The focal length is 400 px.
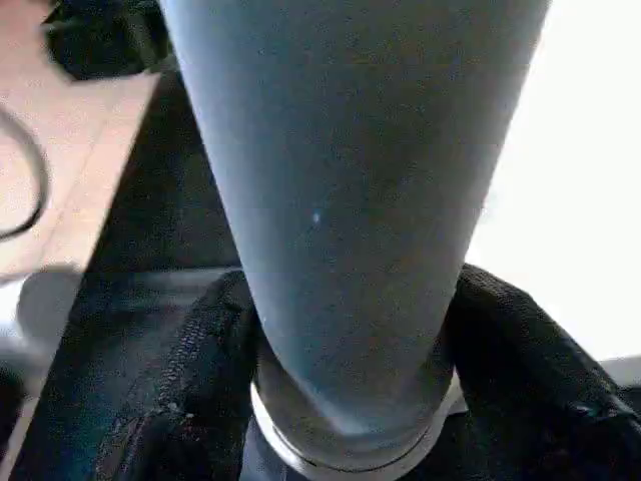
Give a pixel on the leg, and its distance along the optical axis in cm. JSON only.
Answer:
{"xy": [351, 201], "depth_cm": 4.7}

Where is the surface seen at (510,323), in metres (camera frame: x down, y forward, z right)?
(0.015, 0.075, 0.036)

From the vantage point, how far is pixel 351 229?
5.0cm

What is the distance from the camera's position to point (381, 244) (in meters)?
0.05

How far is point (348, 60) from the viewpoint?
3.6 cm

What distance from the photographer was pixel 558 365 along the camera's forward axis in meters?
0.07

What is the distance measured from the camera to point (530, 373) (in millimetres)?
68

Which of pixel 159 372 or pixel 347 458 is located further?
pixel 347 458

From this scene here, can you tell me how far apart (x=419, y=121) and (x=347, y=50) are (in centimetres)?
1.1

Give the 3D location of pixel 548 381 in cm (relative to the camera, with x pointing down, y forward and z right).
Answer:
(2.3, 6.5, 3.8)

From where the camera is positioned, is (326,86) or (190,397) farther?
(190,397)

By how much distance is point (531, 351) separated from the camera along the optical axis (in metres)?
0.07

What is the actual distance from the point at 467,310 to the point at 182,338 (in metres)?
0.06

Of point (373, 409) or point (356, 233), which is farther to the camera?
point (373, 409)

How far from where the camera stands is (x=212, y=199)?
0.20 metres

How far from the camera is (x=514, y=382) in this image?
0.234 ft
